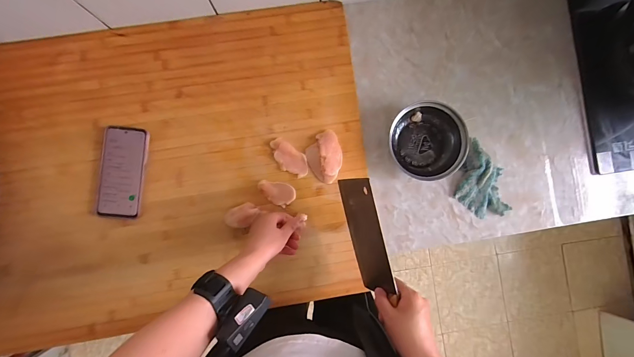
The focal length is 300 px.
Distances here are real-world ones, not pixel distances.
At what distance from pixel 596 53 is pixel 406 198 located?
1.704ft

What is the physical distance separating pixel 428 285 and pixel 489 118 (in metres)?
0.98

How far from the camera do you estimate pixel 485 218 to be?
0.59 meters

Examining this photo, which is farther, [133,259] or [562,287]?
[562,287]

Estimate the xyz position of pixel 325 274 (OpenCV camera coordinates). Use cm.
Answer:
(1.5, 18.3, 56.7)

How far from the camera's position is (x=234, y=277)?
1.329 ft

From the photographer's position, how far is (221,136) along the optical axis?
1.826 ft

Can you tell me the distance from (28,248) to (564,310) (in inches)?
80.09

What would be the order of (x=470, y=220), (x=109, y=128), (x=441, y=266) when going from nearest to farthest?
(x=109, y=128), (x=470, y=220), (x=441, y=266)

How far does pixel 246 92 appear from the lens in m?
0.57

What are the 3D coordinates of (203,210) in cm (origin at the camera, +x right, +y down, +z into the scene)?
(-21.3, 6.0, 55.4)

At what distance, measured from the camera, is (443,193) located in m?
0.59

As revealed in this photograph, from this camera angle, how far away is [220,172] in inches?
21.82

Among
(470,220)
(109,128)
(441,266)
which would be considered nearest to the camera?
(109,128)

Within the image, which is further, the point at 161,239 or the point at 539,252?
the point at 539,252

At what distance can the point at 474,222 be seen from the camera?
1.940 feet

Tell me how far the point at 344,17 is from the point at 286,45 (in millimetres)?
124

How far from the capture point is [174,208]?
0.55 meters

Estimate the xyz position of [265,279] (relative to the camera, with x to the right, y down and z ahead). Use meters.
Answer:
(-0.095, 0.187, 0.547)

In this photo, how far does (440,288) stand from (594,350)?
0.89 metres

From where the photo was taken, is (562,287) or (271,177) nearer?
(271,177)

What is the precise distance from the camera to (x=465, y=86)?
0.60 m

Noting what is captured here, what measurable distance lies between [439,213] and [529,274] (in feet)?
3.84
